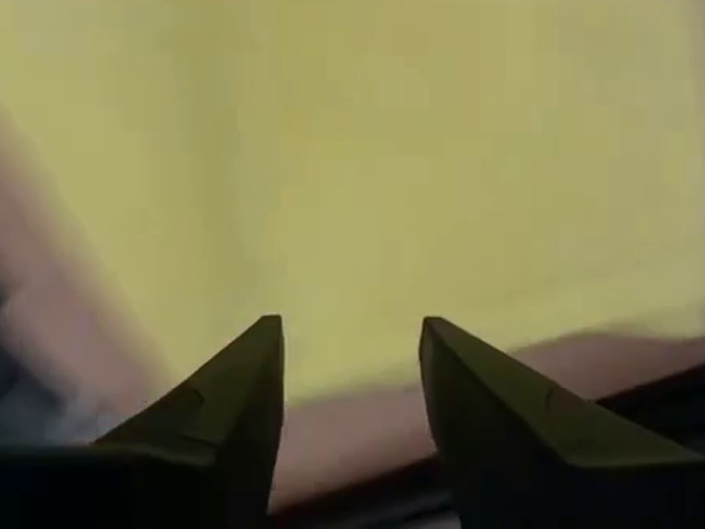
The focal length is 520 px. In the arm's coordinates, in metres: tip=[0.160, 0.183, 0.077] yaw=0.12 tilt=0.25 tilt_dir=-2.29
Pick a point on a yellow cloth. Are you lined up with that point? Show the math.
Yellow cloth: pixel (359, 141)
Going straight down, the gripper lands at: (380, 173)
Error right in the picture ≈ -0.008 m
Error up in the picture ≈ 0.011 m
Picture right, in the arm's axes = (cos(yaw), sin(yaw)) = (cos(0.12), sin(0.12)) = (0.993, 0.120)
Picture up, in the arm's axes = (-sin(yaw), cos(yaw)) = (-0.120, 0.993)
Move = error right × picture right + error up × picture up = -0.008 × (0.993, 0.120) + 0.011 × (-0.120, 0.993) = (-0.009, 0.010) m
New position = tip + move = (0.160, 0.183) + (-0.009, 0.010) = (0.151, 0.193) m
Distance to move = √((-0.009)² + 0.010²) = 0.013 m
Lined up (within 0.02 m)? 0.013 < 0.02, so yes
